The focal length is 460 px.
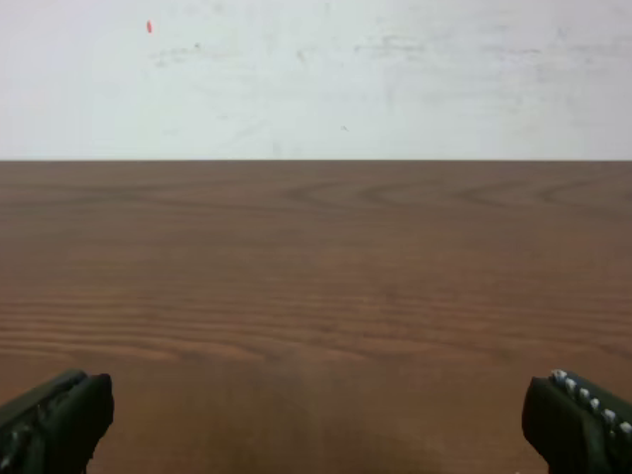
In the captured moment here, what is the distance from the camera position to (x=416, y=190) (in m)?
0.535

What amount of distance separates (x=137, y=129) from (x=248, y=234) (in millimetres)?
247

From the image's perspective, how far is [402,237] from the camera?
1.486 feet

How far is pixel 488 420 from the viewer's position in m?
0.277

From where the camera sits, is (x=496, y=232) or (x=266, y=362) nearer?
(x=266, y=362)

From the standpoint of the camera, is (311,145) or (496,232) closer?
(496,232)

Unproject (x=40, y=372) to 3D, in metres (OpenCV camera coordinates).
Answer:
(-0.188, 0.093, 0.314)

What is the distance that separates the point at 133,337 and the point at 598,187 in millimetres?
527

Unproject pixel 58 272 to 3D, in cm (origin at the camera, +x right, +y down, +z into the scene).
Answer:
(-23.0, 3.2, 41.1)

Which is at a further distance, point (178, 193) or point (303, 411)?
point (178, 193)

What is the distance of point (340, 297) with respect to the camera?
0.377m

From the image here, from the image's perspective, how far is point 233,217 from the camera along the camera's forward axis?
49.0 centimetres

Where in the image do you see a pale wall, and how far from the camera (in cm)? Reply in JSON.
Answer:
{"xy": [318, 65], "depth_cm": 54.5}

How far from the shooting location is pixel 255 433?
273 millimetres

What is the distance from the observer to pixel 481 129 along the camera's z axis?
0.582 metres

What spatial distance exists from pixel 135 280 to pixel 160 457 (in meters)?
0.178

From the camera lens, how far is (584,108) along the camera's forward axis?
22.25 inches

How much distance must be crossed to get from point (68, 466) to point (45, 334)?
307 mm
